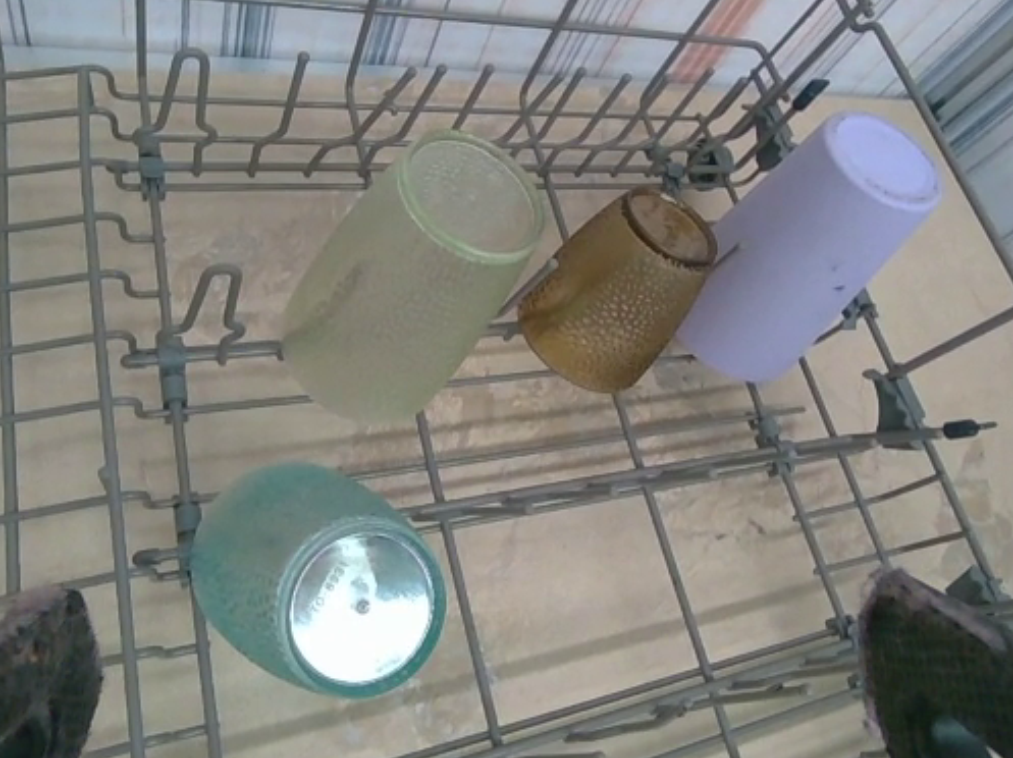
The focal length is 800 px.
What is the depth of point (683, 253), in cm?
34.5
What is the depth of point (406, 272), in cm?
28.0
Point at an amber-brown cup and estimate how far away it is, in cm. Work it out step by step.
Position in the image: (602, 316)
Endpoints: (559, 371), (678, 206)
Apparent size = sqrt((678 - 559)^2 + (371 - 206)^2) = 203 px
Physical size ≈ 9.3 cm
Depth = focal length * physical size / apparent size = 800 * 9.3 / 203 = 36.7 cm
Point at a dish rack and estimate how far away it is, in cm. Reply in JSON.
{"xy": [143, 149], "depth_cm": 38.2}
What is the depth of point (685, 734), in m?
0.382
